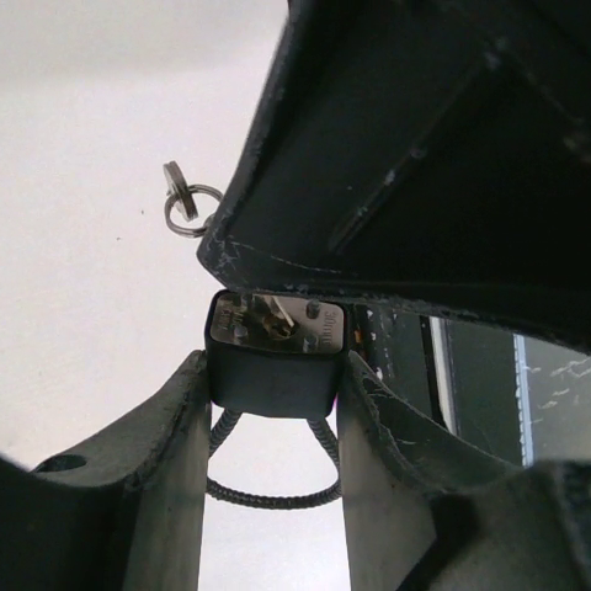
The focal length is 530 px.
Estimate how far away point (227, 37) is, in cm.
33.0
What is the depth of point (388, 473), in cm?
7.0
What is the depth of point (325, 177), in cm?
9.0
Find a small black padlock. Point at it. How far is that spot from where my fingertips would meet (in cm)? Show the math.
Where the fingertips would meet: pixel (277, 359), depth ~ 14.9 cm
Small black padlock: pixel (276, 335), depth ~ 12.2 cm
Ahead = object depth - fingertip depth = 12.2 - 14.9 = -2.7 cm
Right of the fingertips ~ 0.0 cm
Down from the fingertips ~ -0.9 cm
Distance = sqrt(ahead**2 + right**2 + down**2) = sqrt((-2.7)**2 + 0.0**2 + (-0.9)**2) = 2.8 cm
